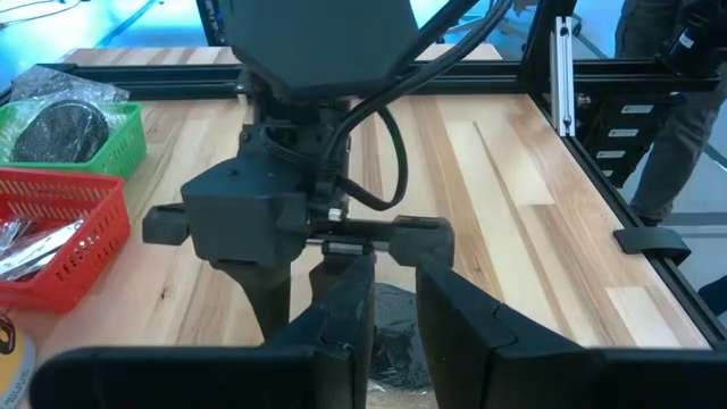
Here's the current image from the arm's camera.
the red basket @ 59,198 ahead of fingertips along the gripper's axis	22.1 centimetres
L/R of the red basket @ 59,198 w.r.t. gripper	Left
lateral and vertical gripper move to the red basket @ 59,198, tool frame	Left by 29.4 centimetres, then down by 5.0 centimetres
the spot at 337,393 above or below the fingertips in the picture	Below
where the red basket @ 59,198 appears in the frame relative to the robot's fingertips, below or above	Above
